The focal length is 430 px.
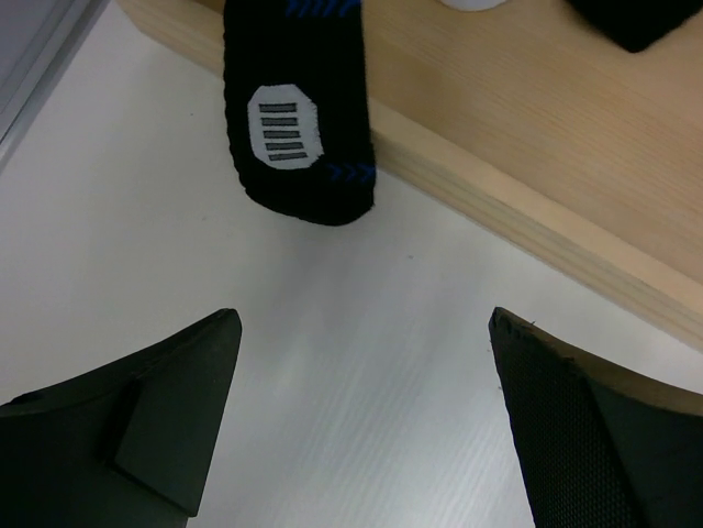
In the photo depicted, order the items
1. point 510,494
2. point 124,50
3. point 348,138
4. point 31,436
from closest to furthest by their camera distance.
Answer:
point 31,436 → point 348,138 → point 510,494 → point 124,50

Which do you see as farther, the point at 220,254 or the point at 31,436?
the point at 220,254

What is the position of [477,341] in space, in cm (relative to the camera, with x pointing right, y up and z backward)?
(7.7, -4.9, -27.6)

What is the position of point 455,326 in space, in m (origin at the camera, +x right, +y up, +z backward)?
(0.063, -0.040, -0.277)

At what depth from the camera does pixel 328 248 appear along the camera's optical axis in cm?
28.1

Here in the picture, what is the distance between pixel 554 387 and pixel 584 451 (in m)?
0.016

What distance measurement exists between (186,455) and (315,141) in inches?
6.87

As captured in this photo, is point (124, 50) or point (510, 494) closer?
point (510, 494)

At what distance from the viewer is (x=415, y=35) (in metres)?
0.295

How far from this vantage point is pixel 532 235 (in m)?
0.255

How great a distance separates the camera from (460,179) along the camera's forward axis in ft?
0.784

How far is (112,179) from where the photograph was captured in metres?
0.283

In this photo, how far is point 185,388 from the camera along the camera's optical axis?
106mm

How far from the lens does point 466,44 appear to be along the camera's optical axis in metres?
0.295

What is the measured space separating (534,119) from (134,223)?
27.7 centimetres

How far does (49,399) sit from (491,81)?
0.992 feet

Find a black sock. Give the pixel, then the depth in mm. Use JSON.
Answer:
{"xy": [296, 122], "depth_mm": 230}

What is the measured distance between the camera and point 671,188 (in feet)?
0.941
